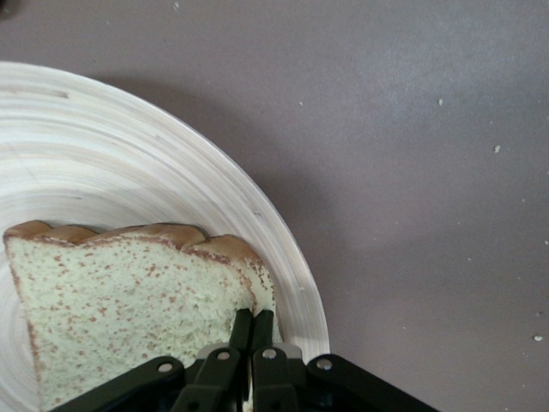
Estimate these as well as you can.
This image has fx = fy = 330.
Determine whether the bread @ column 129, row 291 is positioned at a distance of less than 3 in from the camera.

No

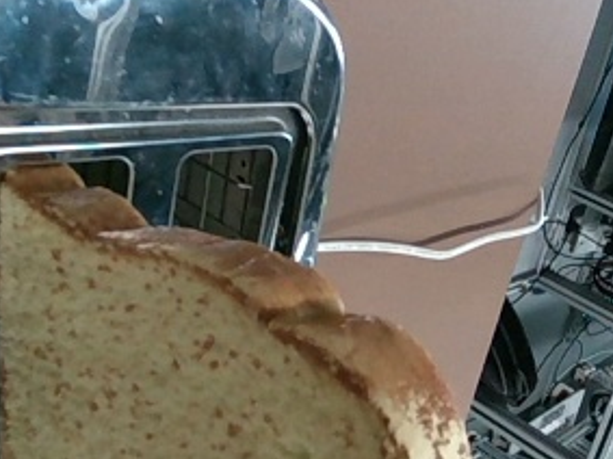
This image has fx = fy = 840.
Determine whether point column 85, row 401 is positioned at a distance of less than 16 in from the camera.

Yes

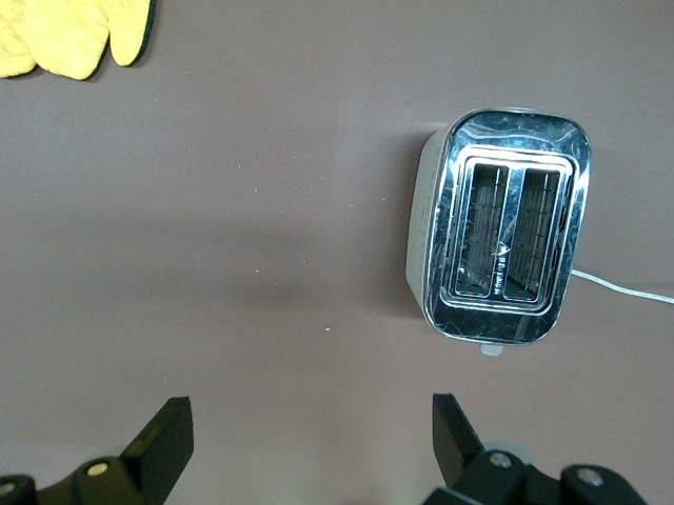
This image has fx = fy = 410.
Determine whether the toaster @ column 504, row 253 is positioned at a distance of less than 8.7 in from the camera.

No

